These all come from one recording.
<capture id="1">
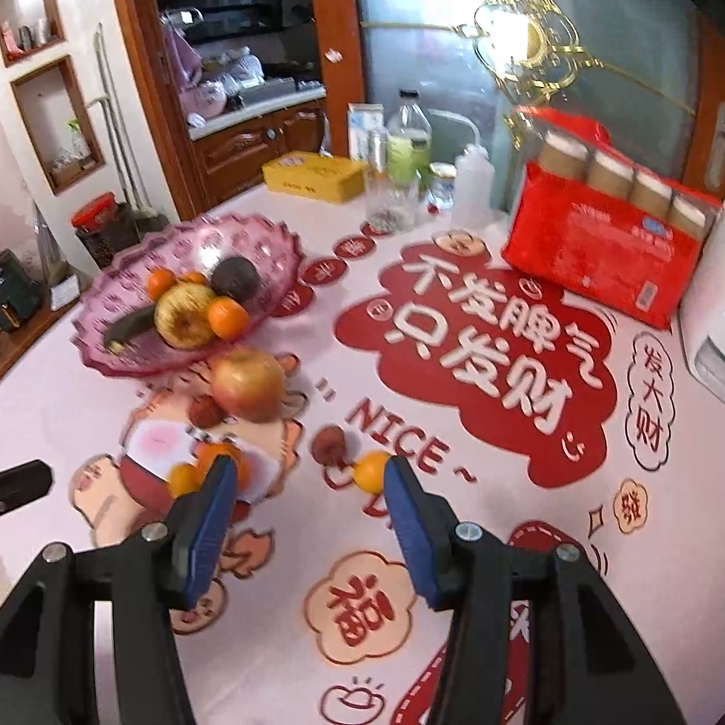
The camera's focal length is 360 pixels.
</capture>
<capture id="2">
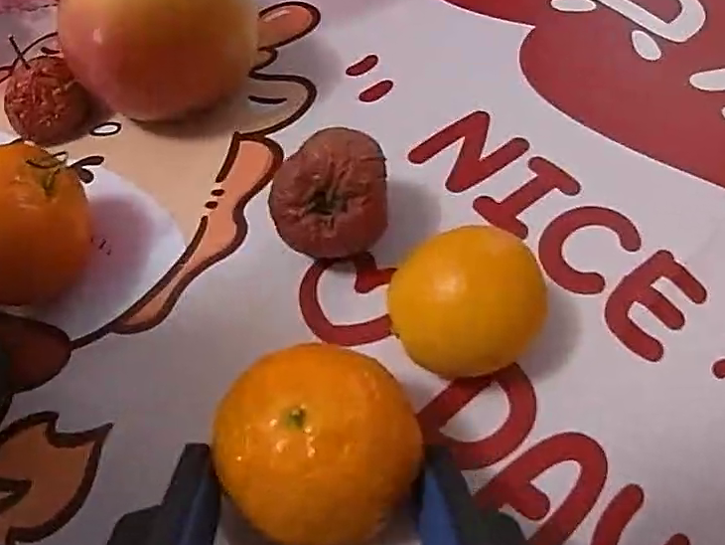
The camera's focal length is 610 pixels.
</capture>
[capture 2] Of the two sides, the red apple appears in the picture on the left.
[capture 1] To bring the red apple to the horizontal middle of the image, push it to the right.
